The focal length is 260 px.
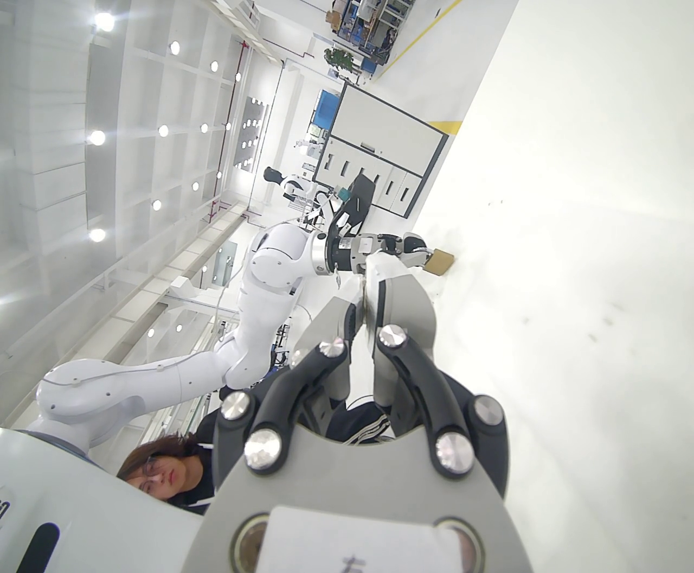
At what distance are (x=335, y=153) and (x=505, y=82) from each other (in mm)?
1810

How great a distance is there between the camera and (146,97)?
11.153 ft

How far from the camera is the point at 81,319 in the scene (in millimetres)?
3398

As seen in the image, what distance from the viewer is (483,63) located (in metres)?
1.865

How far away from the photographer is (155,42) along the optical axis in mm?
3180

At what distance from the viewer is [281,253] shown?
0.407 metres

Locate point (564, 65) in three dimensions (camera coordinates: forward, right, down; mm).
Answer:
(292, 252, -248)

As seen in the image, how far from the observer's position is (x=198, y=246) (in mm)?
5509

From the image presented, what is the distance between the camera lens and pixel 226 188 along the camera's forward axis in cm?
610.3

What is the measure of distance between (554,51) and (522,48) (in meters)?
0.084

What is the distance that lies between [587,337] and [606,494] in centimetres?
11.0

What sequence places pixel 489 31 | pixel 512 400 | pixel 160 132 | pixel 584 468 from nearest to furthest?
pixel 584 468 → pixel 512 400 → pixel 489 31 → pixel 160 132

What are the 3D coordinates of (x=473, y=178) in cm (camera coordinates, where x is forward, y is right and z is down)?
(41.3, 19.2, -15.0)

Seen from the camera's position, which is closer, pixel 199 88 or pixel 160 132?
pixel 160 132

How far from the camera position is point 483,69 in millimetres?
1853

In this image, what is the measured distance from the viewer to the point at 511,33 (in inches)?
16.05

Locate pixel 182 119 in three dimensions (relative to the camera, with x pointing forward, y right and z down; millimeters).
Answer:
(4316, -2965, -2657)

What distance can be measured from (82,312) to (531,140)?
516.0cm

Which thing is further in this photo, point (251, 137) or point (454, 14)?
point (251, 137)

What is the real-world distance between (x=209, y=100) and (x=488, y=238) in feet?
20.743

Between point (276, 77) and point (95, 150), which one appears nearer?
point (95, 150)

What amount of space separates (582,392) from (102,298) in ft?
17.474

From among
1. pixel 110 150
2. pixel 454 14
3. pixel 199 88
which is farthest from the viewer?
pixel 199 88
